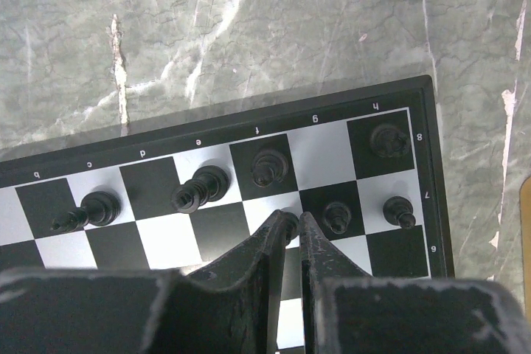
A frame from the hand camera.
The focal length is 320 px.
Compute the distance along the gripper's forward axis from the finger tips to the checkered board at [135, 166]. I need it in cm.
~3.4cm.

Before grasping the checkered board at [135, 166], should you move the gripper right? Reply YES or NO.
NO.

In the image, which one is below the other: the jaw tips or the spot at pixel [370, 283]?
The spot at pixel [370, 283].

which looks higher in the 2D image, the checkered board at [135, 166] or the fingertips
The checkered board at [135, 166].

